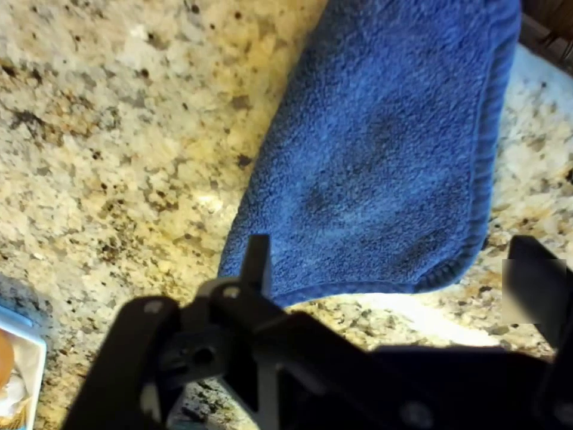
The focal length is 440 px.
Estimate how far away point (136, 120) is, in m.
0.27
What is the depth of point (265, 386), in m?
0.10
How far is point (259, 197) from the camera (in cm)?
25.7
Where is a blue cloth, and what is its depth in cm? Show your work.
Location: (368, 194)
Endpoints: (268, 131), (492, 167)
Size in pixels = √((492 − 268)² + (167 − 131)²) = 227 px
Physical size ≈ 12.3 cm
Distance from the camera = focal length × physical size ÷ size in pixels = 440 × 12.3 ÷ 227 = 23.8 cm
